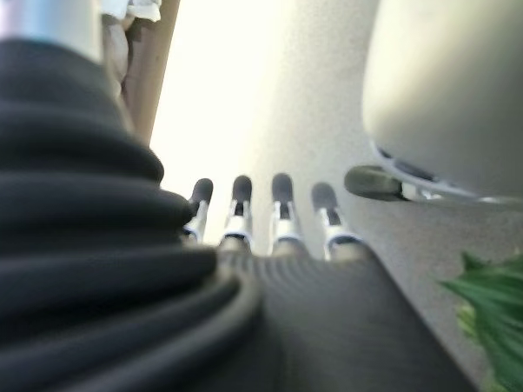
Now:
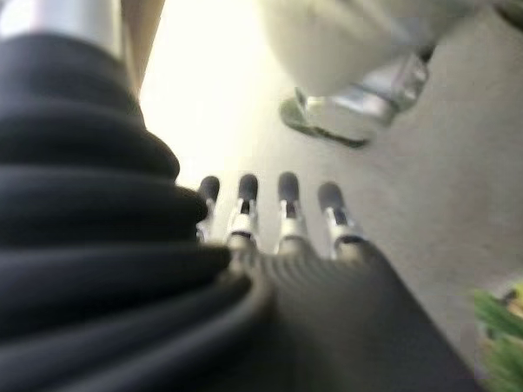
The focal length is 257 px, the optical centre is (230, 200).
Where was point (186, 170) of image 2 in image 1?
hidden
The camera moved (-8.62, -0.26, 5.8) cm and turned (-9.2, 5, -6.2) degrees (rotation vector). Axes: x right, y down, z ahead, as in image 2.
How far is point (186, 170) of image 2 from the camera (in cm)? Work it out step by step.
Match in image 1: hidden, so can't triangulate
Depth by eye ≈ 70.6 cm
